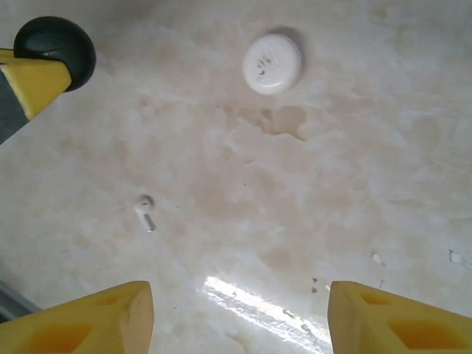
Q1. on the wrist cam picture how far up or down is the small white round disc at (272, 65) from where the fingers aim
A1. 1.6 centimeters up.

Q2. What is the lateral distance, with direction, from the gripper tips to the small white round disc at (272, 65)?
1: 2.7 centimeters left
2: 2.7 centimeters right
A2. 2

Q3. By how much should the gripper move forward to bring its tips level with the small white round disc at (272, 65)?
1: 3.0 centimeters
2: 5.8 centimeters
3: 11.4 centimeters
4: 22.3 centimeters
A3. 4

